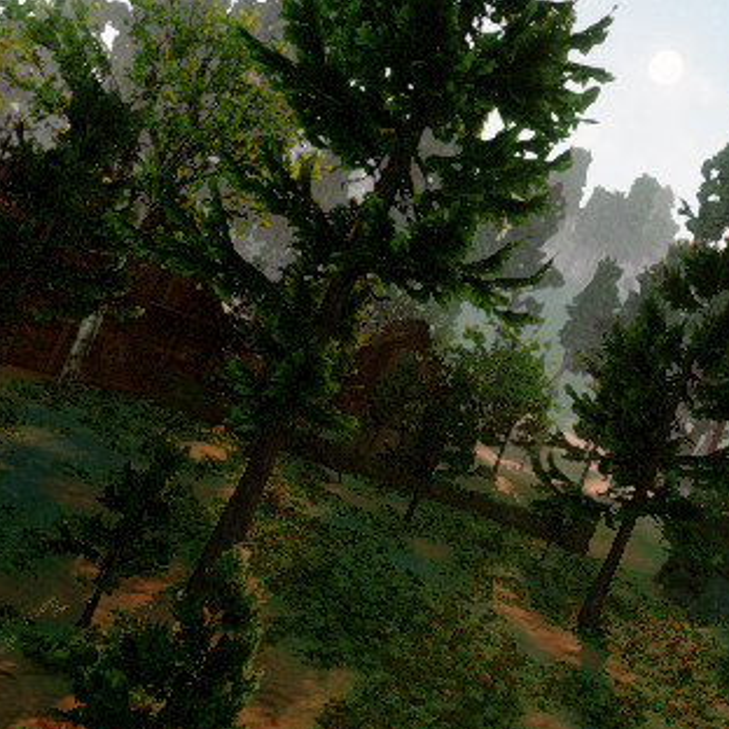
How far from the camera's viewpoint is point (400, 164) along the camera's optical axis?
54.1ft

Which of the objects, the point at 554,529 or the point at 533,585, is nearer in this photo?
the point at 533,585

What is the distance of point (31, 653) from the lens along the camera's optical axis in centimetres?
1278

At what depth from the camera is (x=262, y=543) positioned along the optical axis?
69.0 ft

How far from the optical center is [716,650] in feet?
80.5

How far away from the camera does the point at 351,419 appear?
46.6 feet

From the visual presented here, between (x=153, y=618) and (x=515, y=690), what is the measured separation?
9.02 m

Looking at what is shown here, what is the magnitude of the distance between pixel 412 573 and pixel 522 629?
148 inches

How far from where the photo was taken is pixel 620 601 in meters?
29.4

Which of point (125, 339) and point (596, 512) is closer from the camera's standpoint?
point (596, 512)

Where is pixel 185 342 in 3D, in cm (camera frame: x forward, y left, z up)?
(3242, 690, 92)

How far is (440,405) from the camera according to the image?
27.7 m

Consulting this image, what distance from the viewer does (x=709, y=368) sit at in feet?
75.3

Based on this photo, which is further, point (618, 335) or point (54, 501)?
point (618, 335)

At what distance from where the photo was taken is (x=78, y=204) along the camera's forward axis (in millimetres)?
19688

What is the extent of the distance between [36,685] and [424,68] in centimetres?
1167

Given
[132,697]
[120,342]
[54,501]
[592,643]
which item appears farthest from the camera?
[120,342]

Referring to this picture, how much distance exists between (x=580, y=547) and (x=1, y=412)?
25758 millimetres

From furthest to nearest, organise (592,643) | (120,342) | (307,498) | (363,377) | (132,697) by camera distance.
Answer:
(363,377), (120,342), (307,498), (592,643), (132,697)

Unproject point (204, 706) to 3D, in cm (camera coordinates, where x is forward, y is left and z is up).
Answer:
(801, 151, -344)

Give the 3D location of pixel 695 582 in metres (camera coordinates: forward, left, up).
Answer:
(31.64, -14.96, -9.88)

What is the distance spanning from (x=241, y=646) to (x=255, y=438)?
19745mm

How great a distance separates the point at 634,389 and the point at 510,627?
8148 mm
